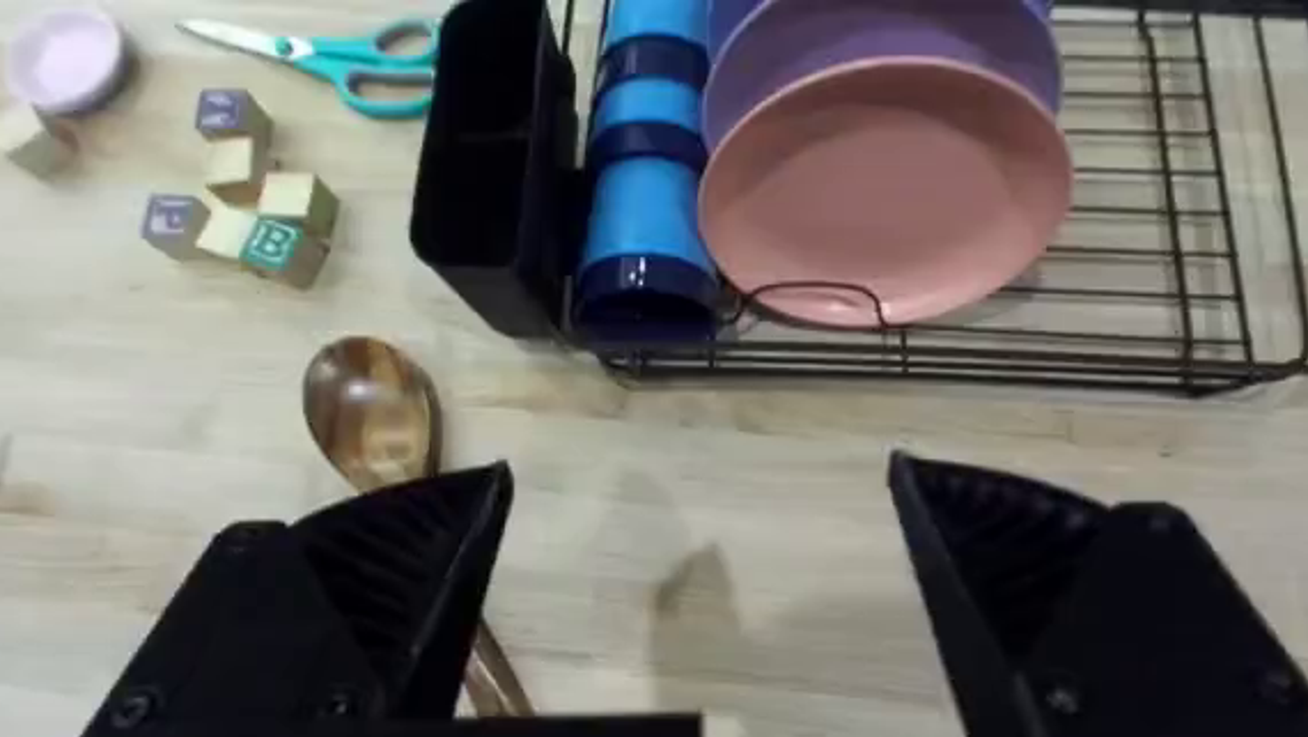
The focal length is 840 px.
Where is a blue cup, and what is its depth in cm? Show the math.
Pixel: (645, 274)
Edges: (647, 159), (647, 340)
Span in pixels = 340 - 159 = 181 px
Actual span ≈ 9.7 cm
Depth = focal length * actual span / span in pixels = 840 * 9.7 / 181 = 45.0 cm
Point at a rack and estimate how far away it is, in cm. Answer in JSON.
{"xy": [1171, 301], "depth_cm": 50.2}
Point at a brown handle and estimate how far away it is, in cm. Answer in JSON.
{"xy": [492, 685], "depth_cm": 44.1}
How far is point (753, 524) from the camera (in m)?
0.47
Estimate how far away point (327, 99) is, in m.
0.57
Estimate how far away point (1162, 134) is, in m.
0.54
